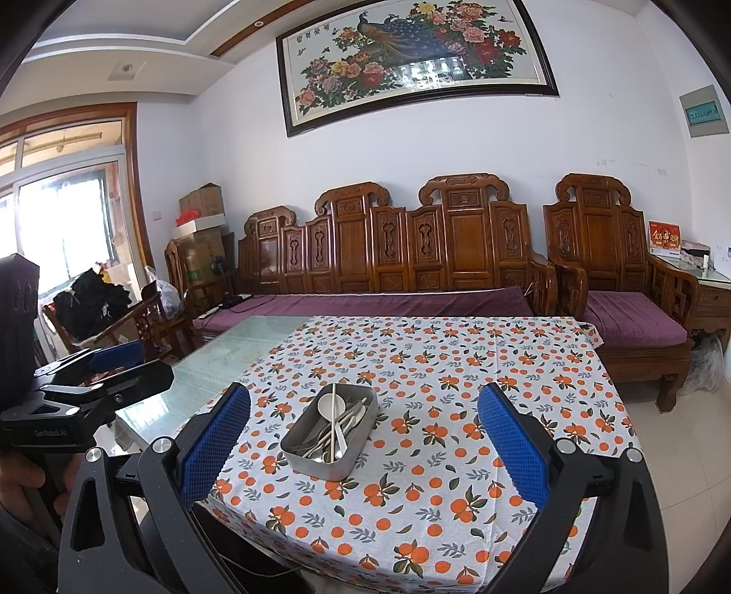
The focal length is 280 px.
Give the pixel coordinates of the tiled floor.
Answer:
(676, 439)

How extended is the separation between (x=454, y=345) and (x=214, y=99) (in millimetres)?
2841

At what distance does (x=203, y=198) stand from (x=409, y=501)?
249.6cm

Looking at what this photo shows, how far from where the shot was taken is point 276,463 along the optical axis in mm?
453

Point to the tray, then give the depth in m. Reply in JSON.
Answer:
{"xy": [315, 464], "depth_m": 0.395}

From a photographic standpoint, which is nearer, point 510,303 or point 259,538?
point 259,538

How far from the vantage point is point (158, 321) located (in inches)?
54.27

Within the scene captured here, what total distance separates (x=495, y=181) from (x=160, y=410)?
179.4cm

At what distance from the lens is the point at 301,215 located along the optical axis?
6.321ft

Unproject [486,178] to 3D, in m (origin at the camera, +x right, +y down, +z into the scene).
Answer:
(0.676, -0.719, 1.334)

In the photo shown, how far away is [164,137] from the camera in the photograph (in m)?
1.750

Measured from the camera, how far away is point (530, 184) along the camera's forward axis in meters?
1.276

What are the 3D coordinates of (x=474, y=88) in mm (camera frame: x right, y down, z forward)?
(641, -1272, 1161)

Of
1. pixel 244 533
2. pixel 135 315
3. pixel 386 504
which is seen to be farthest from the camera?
pixel 135 315

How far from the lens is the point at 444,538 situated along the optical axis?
27.6 centimetres

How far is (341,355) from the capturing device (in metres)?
0.818

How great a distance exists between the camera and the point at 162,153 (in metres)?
1.781

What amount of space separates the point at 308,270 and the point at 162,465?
191.0 centimetres

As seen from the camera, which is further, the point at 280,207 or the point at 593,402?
the point at 280,207
